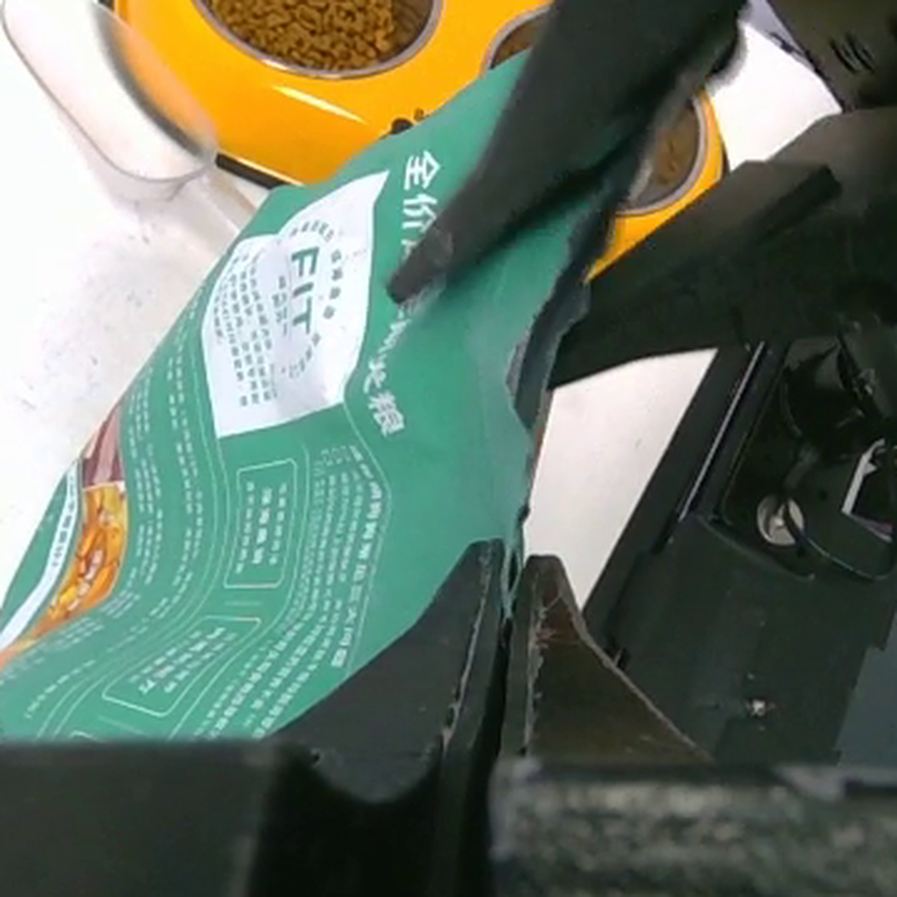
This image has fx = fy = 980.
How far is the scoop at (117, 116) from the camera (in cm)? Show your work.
True size: about 5.9 cm
Opposite edges: (81, 141), (176, 77)
Size in the image = sqrt((176 - 81)^2 + (141 - 77)^2) = 115 px
Distance = focal length * true size / size in the image = 980 * 5.9 / 115 = 50.3 cm
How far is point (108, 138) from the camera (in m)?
0.501
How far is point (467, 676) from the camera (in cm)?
9.3
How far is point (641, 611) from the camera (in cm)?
52.5
